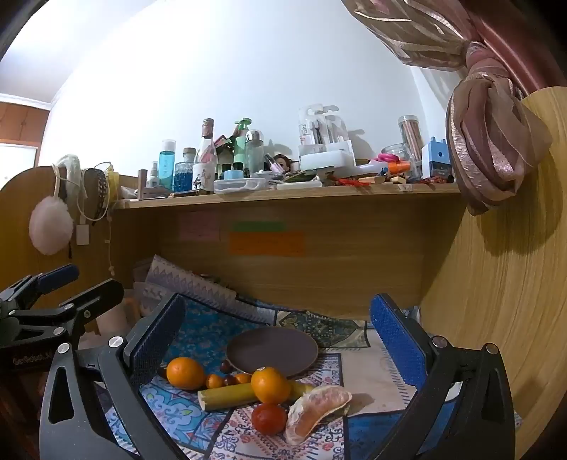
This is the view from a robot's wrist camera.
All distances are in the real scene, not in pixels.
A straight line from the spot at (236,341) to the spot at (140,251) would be thirty-eight centimetres long.
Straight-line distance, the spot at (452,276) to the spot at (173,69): one hundred eight centimetres.
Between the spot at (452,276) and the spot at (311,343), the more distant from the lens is the spot at (311,343).
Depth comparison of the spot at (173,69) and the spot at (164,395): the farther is the spot at (173,69).
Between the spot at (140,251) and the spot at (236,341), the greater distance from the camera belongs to the spot at (140,251).
